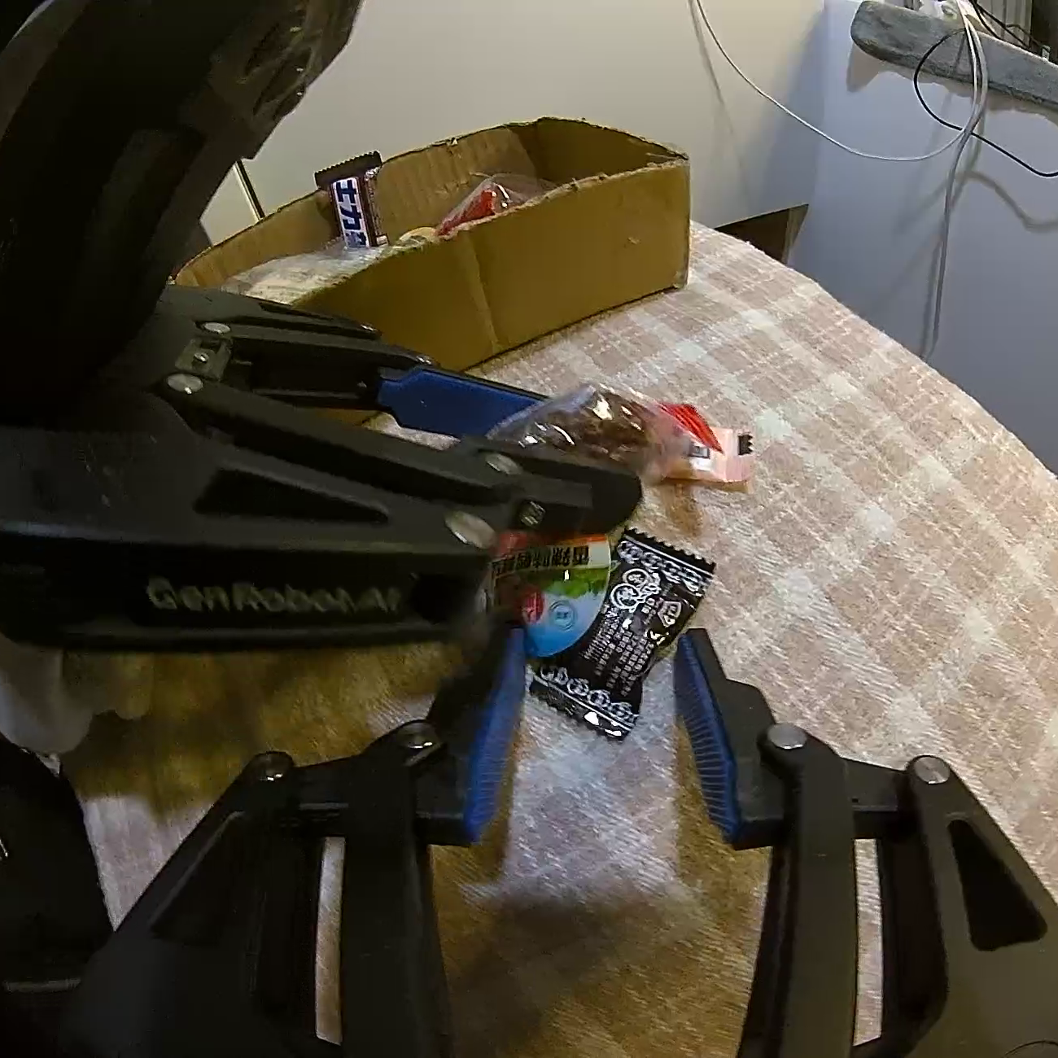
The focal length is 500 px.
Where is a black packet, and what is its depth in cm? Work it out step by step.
Pixel: (657, 585)
Opposite edges: (574, 717), (667, 544)
Apparent size = √((667 - 574)² + (717 - 544)²) = 196 px
Actual size ≈ 5.2 cm
Distance from the camera = focal length × actual size / apparent size = 500 × 5.2 / 196 = 13.3 cm
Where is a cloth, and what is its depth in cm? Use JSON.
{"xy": [915, 589], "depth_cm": 12.7}
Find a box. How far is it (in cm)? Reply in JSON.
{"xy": [607, 240], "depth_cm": 17.6}
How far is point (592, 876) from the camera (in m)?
0.097
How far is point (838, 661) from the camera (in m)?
0.120
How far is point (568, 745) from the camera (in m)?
0.116
